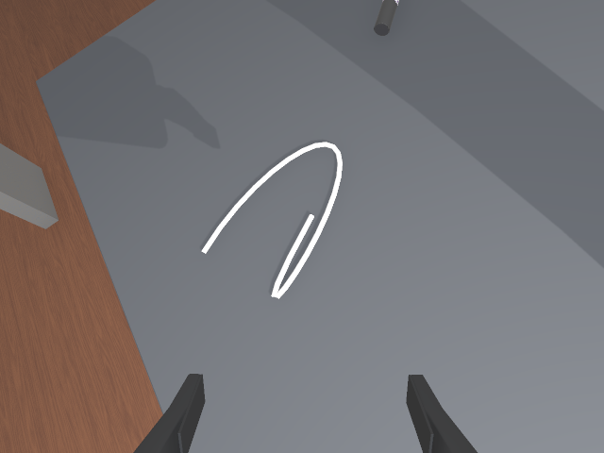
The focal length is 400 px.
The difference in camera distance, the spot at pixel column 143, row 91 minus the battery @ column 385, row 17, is 3.1 inches.
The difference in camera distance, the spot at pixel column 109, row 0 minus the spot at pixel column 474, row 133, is 67.1 inches.
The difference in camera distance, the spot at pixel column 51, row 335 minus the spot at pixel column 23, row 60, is -26.4 inches.
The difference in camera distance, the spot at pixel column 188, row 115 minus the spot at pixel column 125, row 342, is -33.0 inches.
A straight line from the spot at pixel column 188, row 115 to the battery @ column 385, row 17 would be 10.2 inches long.
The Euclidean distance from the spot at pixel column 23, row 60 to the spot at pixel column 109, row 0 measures 21.8 inches.
